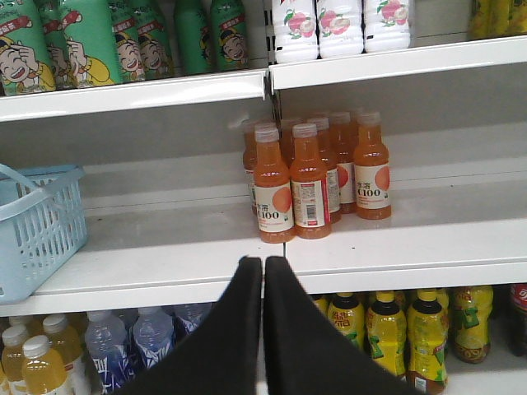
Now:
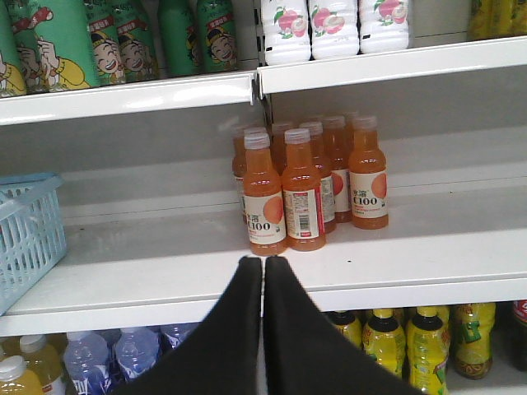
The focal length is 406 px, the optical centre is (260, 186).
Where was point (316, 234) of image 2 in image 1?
[322, 223]
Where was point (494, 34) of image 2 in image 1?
[492, 34]
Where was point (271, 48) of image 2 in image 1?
[281, 47]
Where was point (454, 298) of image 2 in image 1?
[455, 280]
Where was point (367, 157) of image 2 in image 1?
[371, 151]
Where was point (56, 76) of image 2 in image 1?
[84, 74]
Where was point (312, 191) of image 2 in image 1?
[318, 182]
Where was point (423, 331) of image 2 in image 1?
[423, 314]
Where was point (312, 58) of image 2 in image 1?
[319, 56]
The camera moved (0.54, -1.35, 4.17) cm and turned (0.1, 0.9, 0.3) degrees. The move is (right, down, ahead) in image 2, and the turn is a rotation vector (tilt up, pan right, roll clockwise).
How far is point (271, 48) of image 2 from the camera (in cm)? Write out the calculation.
Match in image 1: (281, 47)
Lens distortion: small
With the camera's turn undone = (281, 47) rotated by (-0.1, -0.9, -0.3) degrees = (274, 48)
Shift in x = 274 - 271 = 3 px, too small to triangulate
Depth by eye ≈ 53.9 cm
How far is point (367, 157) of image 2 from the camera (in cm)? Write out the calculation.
Match in image 1: (371, 151)
Lens distortion: small
With the camera's turn undone = (371, 151) rotated by (-0.1, -0.9, -0.3) degrees = (364, 151)
Shift in y = 151 - 157 = -6 px, too small to triangulate
Depth by eye ≈ 68.7 cm
